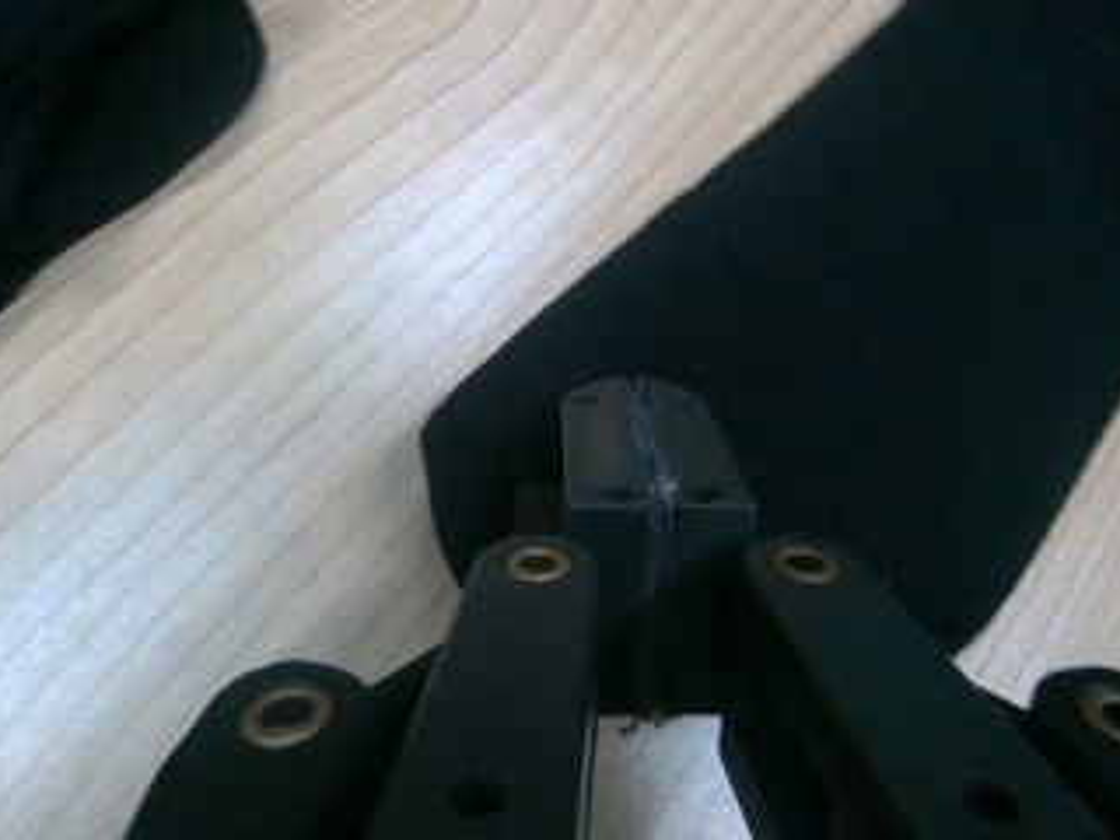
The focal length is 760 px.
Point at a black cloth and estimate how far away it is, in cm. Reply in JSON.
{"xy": [908, 288], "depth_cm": 13.4}
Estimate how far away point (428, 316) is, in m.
0.121
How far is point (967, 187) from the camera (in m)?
0.144
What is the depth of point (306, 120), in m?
0.132
